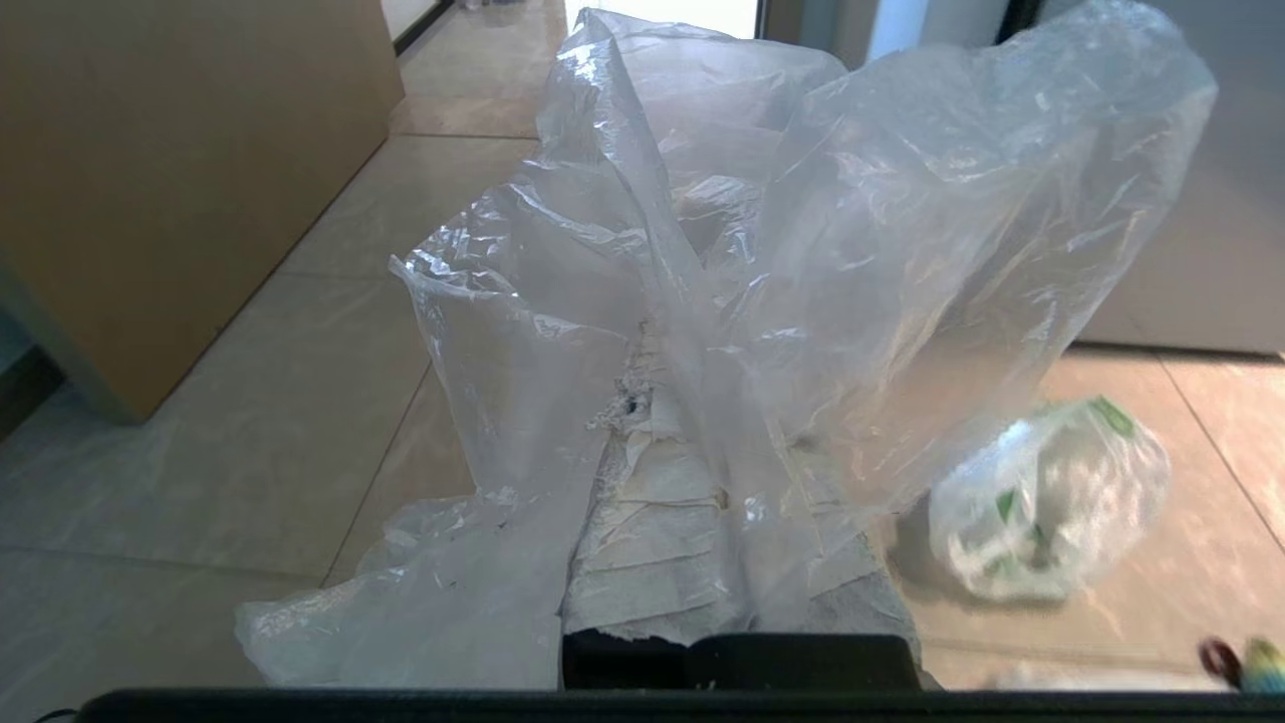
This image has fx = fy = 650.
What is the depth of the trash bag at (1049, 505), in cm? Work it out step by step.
Actual span ≈ 29.0 cm
Opposite edges: (957, 576), (1147, 431)
Apparent span = √((1147 − 957)² + (576 − 431)²) = 239 px
Depth = focal length × actual span ÷ apparent span = 650 × 29.0 ÷ 239 = 78.9 cm
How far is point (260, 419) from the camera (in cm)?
99.4
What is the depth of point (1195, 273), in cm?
96.7
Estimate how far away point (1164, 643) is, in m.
0.737
